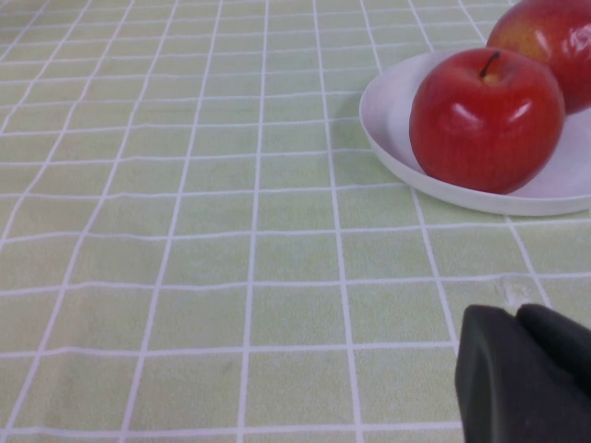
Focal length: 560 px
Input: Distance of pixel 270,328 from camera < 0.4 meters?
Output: Yep
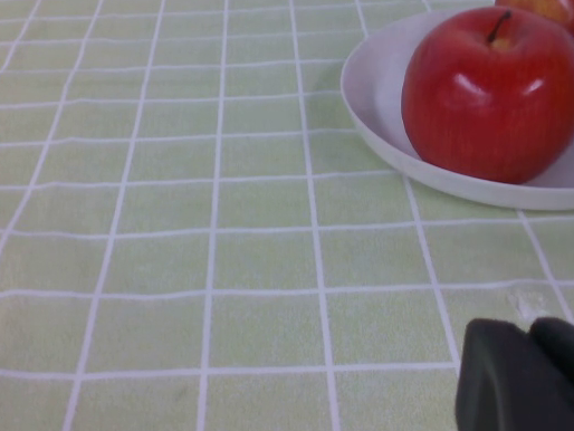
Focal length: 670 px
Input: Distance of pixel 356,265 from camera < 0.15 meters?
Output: Nope
